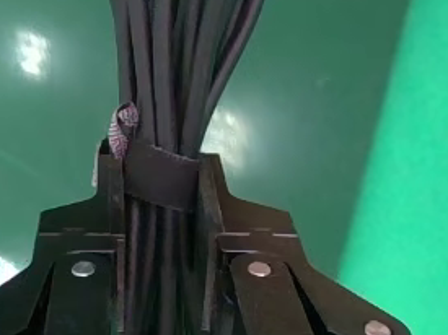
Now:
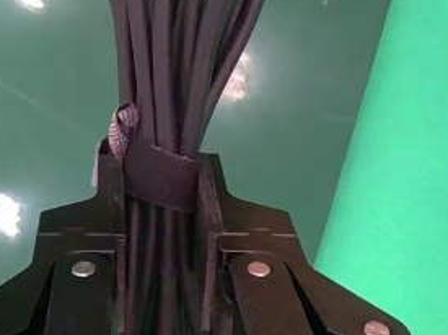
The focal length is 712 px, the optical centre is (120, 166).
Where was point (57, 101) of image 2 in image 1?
[58, 171]
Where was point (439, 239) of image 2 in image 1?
[438, 311]
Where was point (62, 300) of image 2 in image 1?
on the gripper
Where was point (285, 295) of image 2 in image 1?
on the gripper
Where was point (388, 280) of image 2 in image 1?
out of view
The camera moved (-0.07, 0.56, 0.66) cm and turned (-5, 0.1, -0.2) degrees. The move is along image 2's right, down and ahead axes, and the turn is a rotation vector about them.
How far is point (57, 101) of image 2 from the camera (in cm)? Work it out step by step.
Same point in image 1: (58, 171)
Lens distortion: small
With the camera's turn undone = (58, 171) rotated by (5, -0.1, 0.2) degrees = (57, 109)
Shift in y = 109 - 101 = 8 px, too small to triangulate
Depth by eye ≈ 60.3 cm
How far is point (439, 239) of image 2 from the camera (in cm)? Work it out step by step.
Same point in image 1: (438, 311)
Lens distortion: small
With the camera's turn undone = (438, 311) rotated by (5, -0.1, 0.2) degrees = (432, 248)
Shift in y = 248 - 239 = 9 px, too small to triangulate
Depth by eye ≈ 38.3 cm
